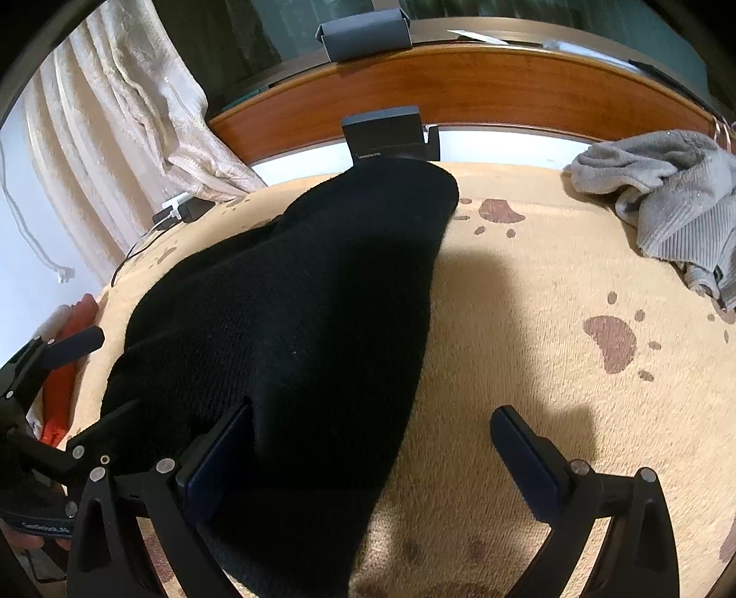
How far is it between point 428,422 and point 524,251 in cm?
14.1

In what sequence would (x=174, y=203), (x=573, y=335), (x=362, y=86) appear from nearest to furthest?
(x=573, y=335)
(x=362, y=86)
(x=174, y=203)

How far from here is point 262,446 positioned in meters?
0.09

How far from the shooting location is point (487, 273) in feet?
0.56

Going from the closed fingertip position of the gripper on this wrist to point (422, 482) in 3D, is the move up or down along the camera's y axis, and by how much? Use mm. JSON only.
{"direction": "down", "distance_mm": 29}

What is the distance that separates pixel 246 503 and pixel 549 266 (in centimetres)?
21.4

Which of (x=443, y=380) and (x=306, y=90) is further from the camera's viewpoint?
(x=306, y=90)

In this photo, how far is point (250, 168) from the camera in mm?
416

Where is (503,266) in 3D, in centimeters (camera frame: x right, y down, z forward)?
(8.8, -3.8, 17.3)

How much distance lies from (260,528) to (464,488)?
0.08 m

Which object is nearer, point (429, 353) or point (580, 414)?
point (580, 414)

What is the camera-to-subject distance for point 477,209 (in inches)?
8.93

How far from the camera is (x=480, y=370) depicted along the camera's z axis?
0.13m

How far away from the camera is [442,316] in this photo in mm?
157

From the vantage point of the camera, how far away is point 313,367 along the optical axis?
103mm

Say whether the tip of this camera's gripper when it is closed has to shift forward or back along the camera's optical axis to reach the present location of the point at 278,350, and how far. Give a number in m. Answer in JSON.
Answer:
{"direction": "back", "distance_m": 0.022}

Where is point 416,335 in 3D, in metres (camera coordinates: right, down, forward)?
(0.019, 0.005, 0.121)

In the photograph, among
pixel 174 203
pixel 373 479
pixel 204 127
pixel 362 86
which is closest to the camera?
pixel 373 479

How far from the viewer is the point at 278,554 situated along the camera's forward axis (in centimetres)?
7.0

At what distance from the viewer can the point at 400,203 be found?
165 mm

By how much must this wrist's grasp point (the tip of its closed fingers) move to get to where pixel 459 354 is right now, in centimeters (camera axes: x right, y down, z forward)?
(4.3, -2.0, 0.9)

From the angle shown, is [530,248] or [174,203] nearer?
[530,248]

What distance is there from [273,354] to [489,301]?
12.2cm

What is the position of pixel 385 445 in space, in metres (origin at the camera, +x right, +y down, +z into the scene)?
(0.005, 0.045, 0.098)

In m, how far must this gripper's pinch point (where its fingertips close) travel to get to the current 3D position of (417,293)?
0.05

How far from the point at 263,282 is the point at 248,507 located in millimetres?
101

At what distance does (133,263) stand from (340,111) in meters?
0.49
